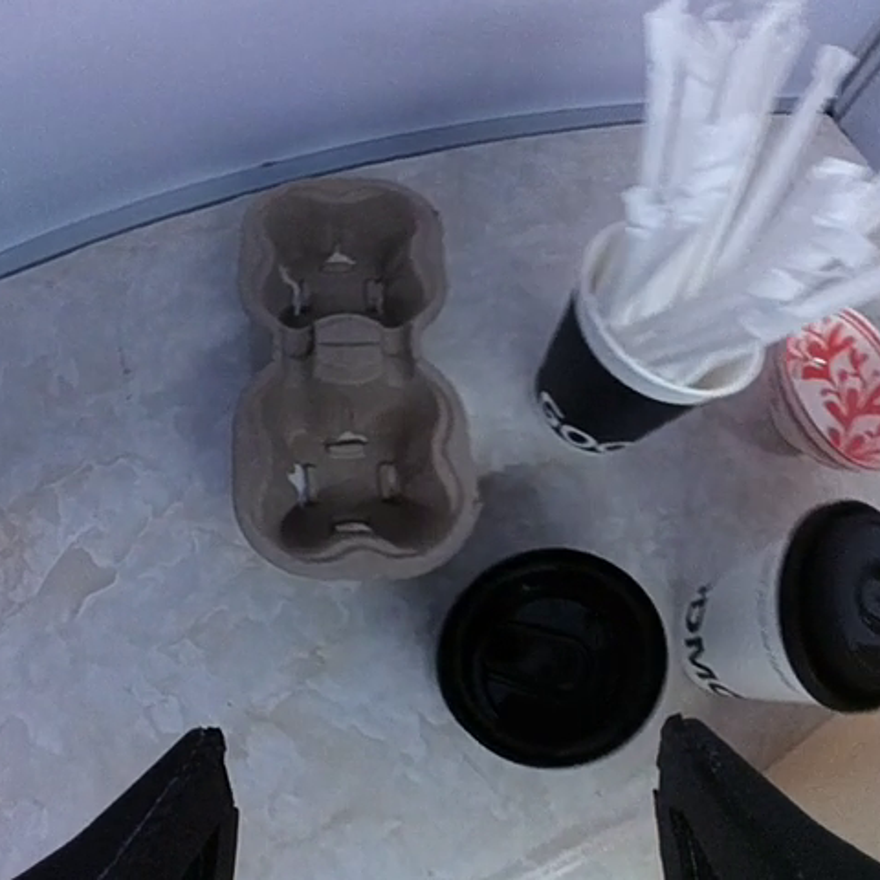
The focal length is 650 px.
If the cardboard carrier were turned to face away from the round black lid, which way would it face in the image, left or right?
left
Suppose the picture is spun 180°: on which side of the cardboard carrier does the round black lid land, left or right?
left
